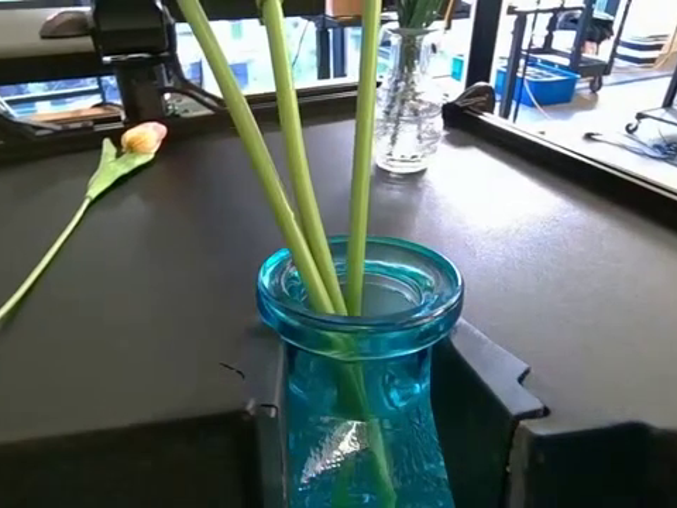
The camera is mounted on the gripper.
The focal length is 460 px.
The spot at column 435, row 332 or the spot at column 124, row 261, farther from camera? the spot at column 124, row 261
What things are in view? In view are a blue glass vase with green stems, a clear glass vase with stems, a loose pinkish-orange flower, a dark table, black gripper parts and a blue bin in the background.
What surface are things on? They are on a dark, smooth tabletop.
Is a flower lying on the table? Yes, a flower is lying on the table at the left.
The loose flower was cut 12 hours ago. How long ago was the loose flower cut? The loose flower was cut 12 hours ago.
